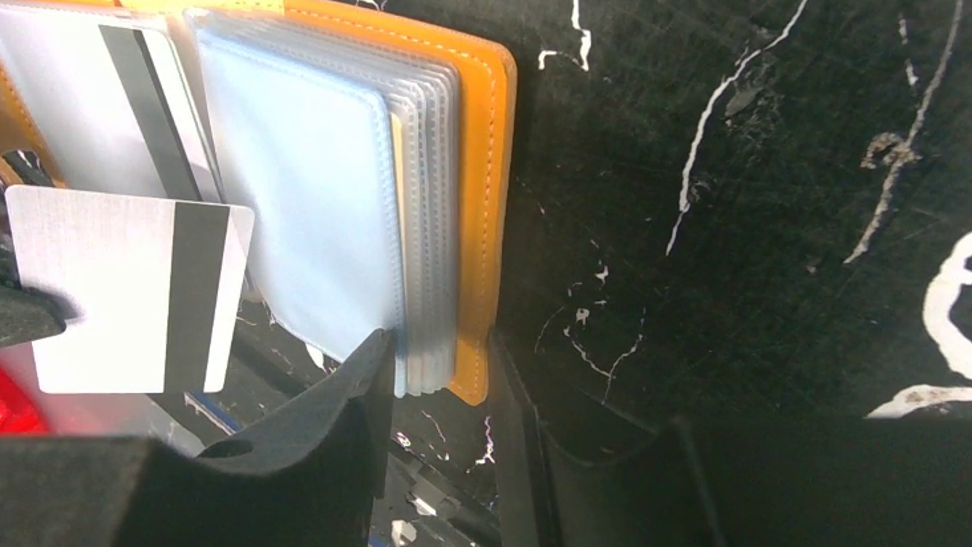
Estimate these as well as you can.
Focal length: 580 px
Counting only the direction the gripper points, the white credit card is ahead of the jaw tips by 2.1cm.
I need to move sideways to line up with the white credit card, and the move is 8.4cm to the left.
